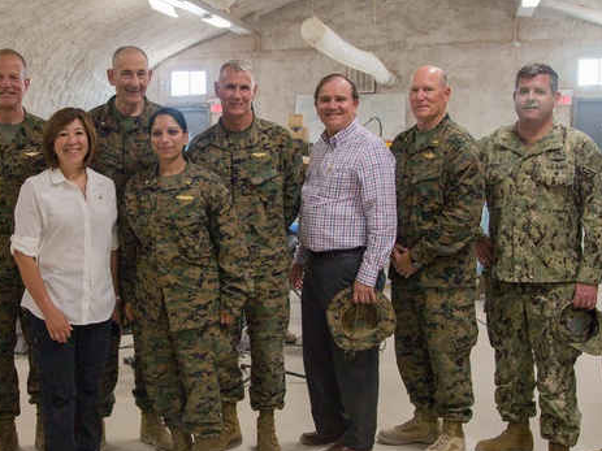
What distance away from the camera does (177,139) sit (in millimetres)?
3210

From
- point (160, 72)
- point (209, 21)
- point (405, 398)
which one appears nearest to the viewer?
point (405, 398)

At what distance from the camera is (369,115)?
16.6 m

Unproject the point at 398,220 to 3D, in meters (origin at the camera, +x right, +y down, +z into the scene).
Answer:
(0.42, -0.02, 3.67)

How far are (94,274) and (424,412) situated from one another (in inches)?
68.5

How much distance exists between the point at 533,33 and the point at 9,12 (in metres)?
9.73

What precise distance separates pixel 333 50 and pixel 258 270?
8.33 m

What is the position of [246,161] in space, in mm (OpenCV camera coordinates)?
(-246, -281, 3581)

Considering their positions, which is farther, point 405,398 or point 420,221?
point 405,398

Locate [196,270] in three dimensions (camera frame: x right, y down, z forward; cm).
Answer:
(-42, 18, 321)

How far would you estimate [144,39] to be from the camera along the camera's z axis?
15.1 m

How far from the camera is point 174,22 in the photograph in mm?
14772

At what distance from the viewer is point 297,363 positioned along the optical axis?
5.56m

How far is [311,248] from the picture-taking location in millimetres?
3621

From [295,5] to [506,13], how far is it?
13.0 feet

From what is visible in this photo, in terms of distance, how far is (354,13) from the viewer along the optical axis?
16.3 meters

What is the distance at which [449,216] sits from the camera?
3.48 m

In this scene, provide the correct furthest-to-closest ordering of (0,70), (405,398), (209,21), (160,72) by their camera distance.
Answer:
(160,72) > (209,21) > (405,398) > (0,70)

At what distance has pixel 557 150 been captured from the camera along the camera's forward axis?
3477 mm

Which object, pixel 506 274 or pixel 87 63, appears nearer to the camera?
pixel 506 274

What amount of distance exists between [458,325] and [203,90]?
1445 centimetres

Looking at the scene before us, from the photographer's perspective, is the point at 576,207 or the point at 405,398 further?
the point at 405,398

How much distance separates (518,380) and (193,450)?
143 cm
